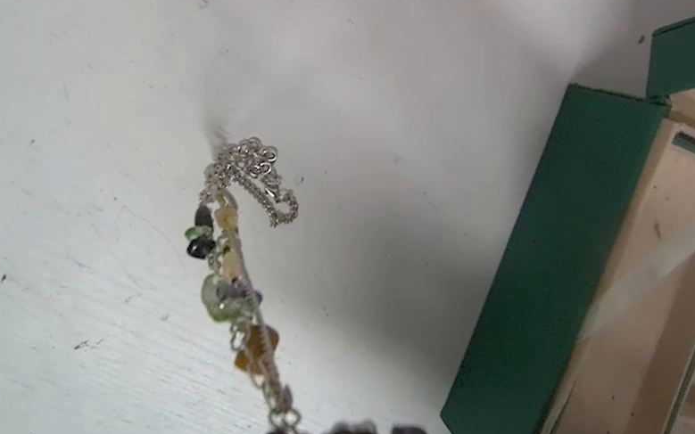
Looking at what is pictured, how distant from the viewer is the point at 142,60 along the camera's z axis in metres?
0.226

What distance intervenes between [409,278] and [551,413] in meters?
0.079

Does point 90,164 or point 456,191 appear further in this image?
point 456,191

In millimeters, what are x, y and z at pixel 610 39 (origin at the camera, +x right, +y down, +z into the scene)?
(131, -84, 290)

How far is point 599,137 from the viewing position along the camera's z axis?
10.52 inches

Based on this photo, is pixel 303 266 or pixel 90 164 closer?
pixel 90 164

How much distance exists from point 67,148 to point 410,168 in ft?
0.474

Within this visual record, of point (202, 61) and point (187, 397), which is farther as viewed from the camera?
point (187, 397)

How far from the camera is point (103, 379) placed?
0.262 meters

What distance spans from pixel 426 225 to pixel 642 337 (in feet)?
0.358

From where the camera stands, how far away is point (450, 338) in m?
0.312

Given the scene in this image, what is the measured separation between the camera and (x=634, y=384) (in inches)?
11.52

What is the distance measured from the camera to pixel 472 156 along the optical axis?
0.936ft

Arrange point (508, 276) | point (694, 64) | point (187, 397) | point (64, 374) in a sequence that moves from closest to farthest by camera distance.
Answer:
1. point (694, 64)
2. point (64, 374)
3. point (187, 397)
4. point (508, 276)

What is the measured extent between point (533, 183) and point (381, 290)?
0.089 m

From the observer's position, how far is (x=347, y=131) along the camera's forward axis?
26.2 cm

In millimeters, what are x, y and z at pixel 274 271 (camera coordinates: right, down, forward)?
(-32, 20, 271)

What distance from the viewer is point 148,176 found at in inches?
9.49

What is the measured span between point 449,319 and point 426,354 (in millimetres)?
20

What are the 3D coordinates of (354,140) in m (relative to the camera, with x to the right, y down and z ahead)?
(0.003, -0.033, 0.264)

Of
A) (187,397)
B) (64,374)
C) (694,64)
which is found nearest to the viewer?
(694,64)

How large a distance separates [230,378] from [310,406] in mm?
42

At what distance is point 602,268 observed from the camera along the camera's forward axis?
0.252m
